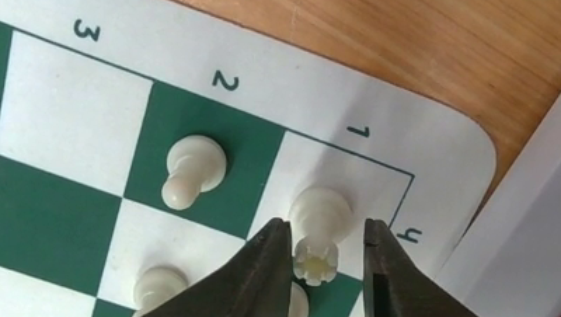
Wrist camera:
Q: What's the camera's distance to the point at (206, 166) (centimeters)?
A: About 16.4 cm
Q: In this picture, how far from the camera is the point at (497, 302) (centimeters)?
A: About 15.6 cm
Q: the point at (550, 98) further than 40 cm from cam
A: No
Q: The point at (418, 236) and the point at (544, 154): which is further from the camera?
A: The point at (418, 236)
